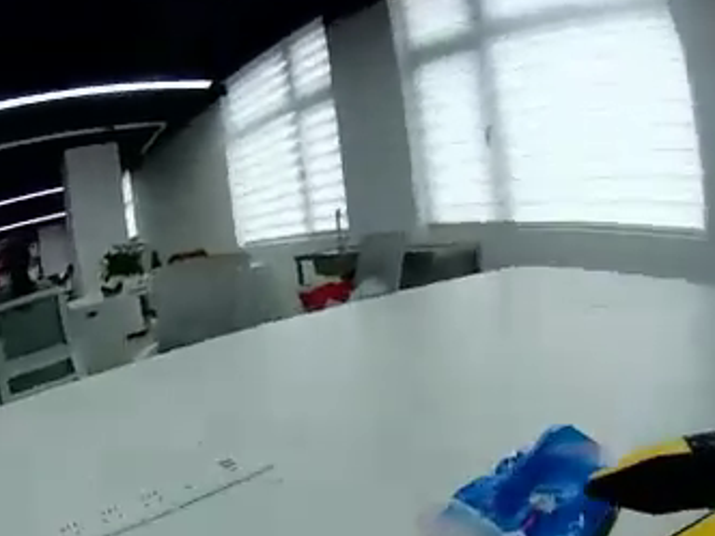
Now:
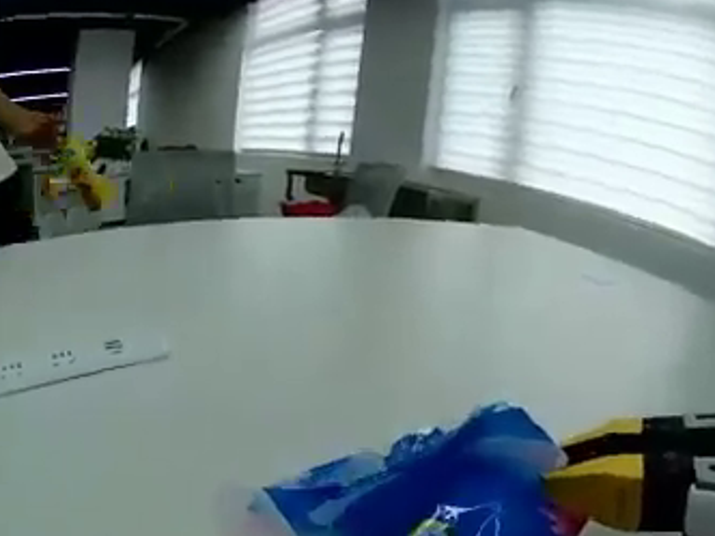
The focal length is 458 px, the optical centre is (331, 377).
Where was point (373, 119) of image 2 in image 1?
[364, 189]
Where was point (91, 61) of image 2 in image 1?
[82, 178]
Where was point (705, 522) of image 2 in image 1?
moved
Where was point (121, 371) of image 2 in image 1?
[245, 482]
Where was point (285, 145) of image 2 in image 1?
[286, 231]
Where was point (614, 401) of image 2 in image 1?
[625, 418]
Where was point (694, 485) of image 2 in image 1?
moved
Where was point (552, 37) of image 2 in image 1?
[509, 69]
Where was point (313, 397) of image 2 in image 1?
[398, 473]
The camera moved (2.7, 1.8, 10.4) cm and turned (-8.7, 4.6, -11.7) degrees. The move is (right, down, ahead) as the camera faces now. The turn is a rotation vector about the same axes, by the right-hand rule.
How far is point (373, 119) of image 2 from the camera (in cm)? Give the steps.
Same point in image 1: (364, 189)
Lens distortion: too large to triangulate
Depth ≈ 270.6 cm
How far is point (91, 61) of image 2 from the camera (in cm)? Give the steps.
Same point in image 1: (82, 178)
Lens distortion: too large to triangulate
Depth ≈ 403.9 cm
